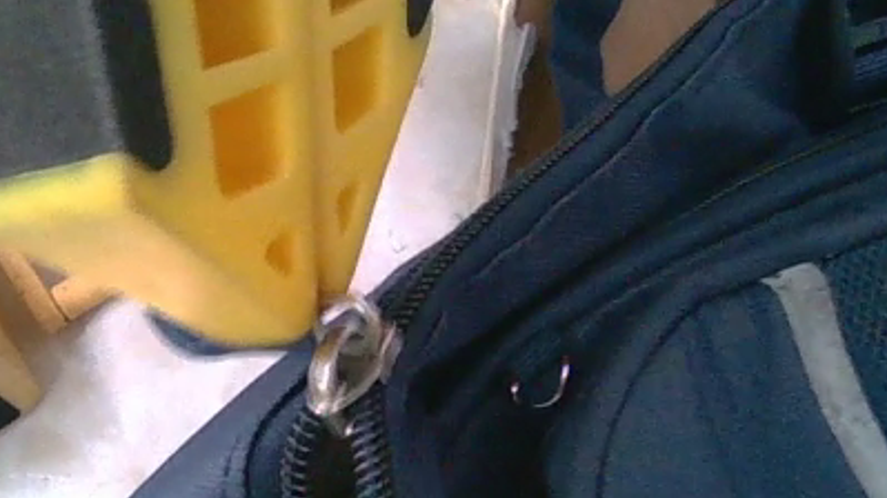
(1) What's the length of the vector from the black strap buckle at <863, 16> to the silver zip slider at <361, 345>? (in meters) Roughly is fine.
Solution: That's roughly 0.10 meters.
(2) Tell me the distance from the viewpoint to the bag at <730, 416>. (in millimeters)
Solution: It's roughly 127 millimeters from the lens.
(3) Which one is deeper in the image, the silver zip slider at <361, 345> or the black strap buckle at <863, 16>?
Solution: The black strap buckle is the farther one.
